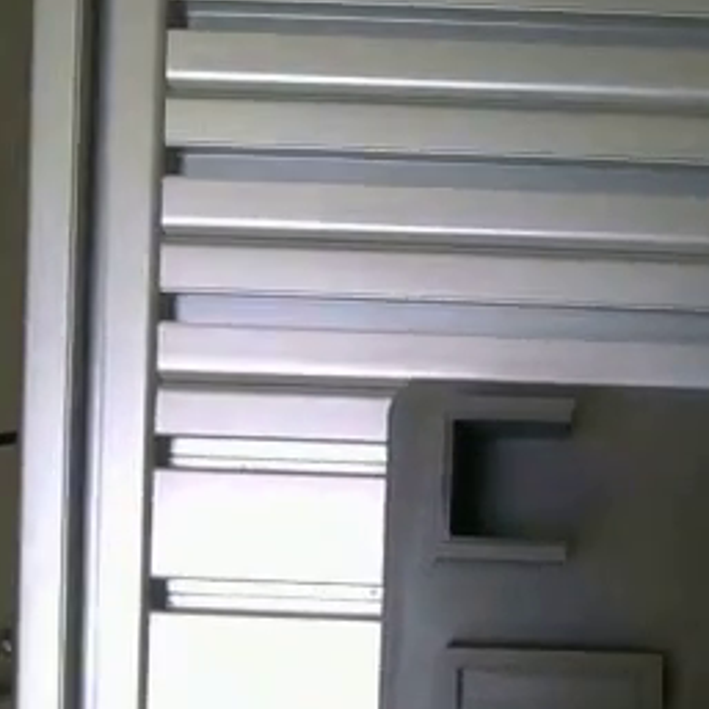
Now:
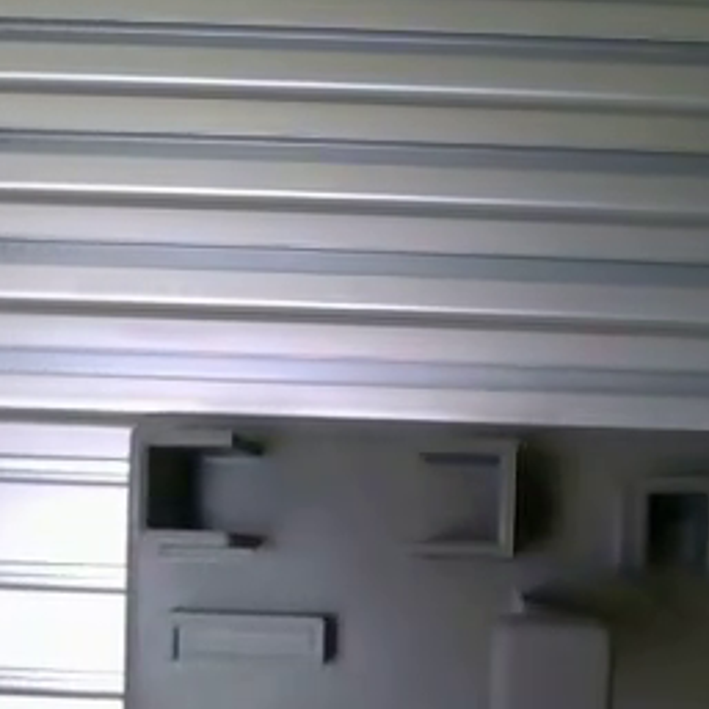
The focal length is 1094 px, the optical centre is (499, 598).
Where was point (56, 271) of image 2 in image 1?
[285, 193]
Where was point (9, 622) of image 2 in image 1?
[219, 656]
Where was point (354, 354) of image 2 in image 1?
[683, 303]
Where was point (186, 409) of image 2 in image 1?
[457, 375]
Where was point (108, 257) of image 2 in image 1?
[355, 174]
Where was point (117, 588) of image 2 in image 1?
[367, 614]
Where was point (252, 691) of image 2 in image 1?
out of view
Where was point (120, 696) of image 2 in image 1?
out of view
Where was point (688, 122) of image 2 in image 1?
out of view
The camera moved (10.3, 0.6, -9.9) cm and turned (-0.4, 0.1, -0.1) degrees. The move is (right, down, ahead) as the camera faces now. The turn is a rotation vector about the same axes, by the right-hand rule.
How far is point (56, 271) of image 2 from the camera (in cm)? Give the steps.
Match in image 1: (285, 193)
Lens distortion: small
With the camera's turn undone = (285, 193) rotated by (0.4, -0.1, 0.1) degrees = (283, 184)
Shift in x = 283 - 56 = 227 px
Pixels from centre = 283 - 499 = -216 px
Depth = (focal length · move right - pixels from centre · move ahead) / shift = (1094 · 10.3 - (-216) · (-9.9)) / 227 = (11268.2 - 2138.4) / 227 = 9129.8 / 227 = 40.2 cm
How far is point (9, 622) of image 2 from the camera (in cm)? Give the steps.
Match in image 1: (219, 656)
Lens distortion: small
With the camera's turn undone = (219, 656) rotated by (0.4, -0.1, 0.1) degrees = (217, 648)
Shift in x = 217 - 9 = 208 px
Pixels from centre = 217 - 499 = -282 px
Depth = (focal length · move right - pixels from centre · move ahead) / shift = (1094 · 10.3 - (-282) · (-9.9)) / 208 = (11268.2 - 2791.8) / 208 = 8476.4 / 208 = 40.8 cm
